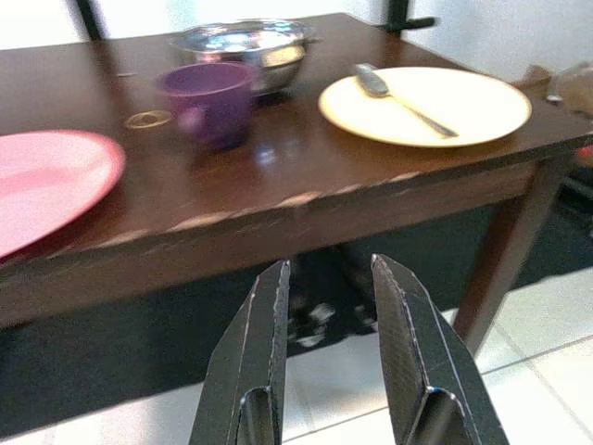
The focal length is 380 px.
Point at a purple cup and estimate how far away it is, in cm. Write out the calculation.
Position in the image: (208, 96)
Endpoints: (170, 105), (251, 105)
Size in pixels = 251 - 170 = 81 px
Physical size ≈ 7.9 cm
Distance = focal length · physical size / size in pixels = 380 · 7.9 / 81 = 37.1 cm
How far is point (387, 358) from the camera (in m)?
0.09
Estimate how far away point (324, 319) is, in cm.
97.5
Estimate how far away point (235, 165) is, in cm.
37.6
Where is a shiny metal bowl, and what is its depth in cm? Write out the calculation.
Position in the image: (269, 50)
Endpoints: (181, 57), (303, 57)
Size in pixels = 303 - 181 = 122 px
Physical size ≈ 15.1 cm
Distance = focal length · physical size / size in pixels = 380 · 15.1 / 122 = 47.0 cm
